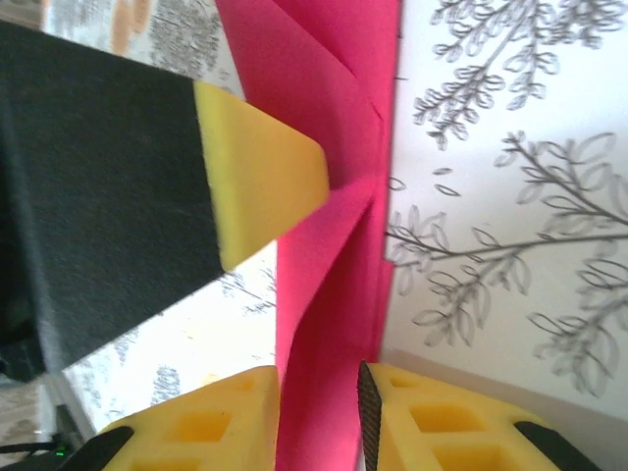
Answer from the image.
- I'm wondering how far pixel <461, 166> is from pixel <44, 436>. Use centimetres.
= 74.8
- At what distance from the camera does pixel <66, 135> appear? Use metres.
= 0.063
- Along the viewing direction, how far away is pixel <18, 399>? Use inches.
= 23.6
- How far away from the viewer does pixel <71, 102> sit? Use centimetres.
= 6.3
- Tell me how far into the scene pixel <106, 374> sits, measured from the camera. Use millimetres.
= 304
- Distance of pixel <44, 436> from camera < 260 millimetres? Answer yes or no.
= No
